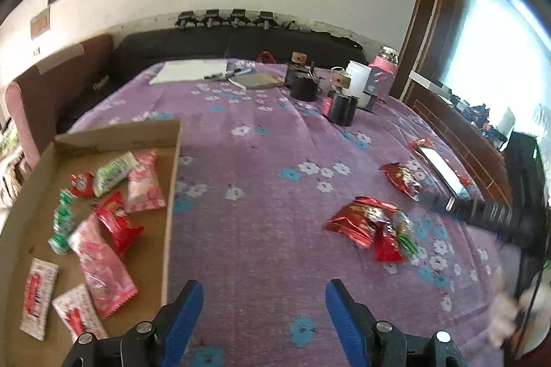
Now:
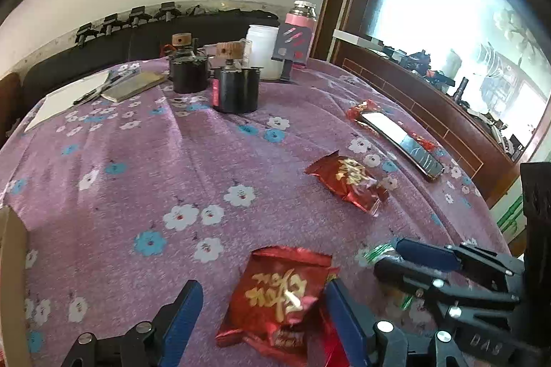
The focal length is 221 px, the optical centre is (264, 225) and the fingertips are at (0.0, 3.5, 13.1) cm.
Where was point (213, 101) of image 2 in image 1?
[323, 111]
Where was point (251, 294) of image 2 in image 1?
[352, 207]
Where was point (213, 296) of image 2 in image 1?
[328, 207]
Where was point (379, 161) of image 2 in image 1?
[424, 177]
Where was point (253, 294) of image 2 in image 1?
[353, 207]
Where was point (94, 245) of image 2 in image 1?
[253, 165]
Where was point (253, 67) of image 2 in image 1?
[354, 96]
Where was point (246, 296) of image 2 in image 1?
[349, 207]
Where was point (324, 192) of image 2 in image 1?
[388, 182]
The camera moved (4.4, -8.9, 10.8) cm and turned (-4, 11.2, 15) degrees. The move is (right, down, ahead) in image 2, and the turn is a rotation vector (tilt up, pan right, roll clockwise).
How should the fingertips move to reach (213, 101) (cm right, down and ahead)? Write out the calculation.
In image 1: (323, 111)
Lens distortion: too large to triangulate
Depth ≈ 24.0 cm
Right of the camera ≈ -6.4 cm
Down from the camera ≈ -15.5 cm
Offset = (right, down, depth) − fingertips = (-6.4, -15.5, 24.0) − (0.0, 3.5, 13.1) = (-6.4, -19.0, 10.9) cm
Is that point where the fingertips would close? no
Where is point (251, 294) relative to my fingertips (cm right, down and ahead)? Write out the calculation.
In image 1: (352, 207)
Lens distortion: small
Without the rotation = (352, 207) rotated by (4, -11.2, -15) degrees = (297, 177)
Parallax in y = 177 − 294 = -117 px
Pixels from centre = 177 − 225 = -48 px
Depth = (focal length × move down − pixels from centre × move ahead) / parallax = (221 × (-8.9) − (-48) × 10.8) / (-117) = (-1966.9 − (-518.4)) / (-117) = -1448.5 / (-117) = 12.4 cm
Right of the camera = (x − centre x) × depth / focal length = (251 − 264) × 12.4 / 221 = -0.7 cm
Down from the camera = (y − centre y) × depth / focal length = (294 − 225) × 12.4 / 221 = 3.9 cm
Offset = (right, down, depth) − fingertips = (-0.7, 3.9, 12.4) − (0.0, 3.5, 13.1) = (-0.7, 0.4, -0.7) cm
Is that point where the fingertips would close? yes
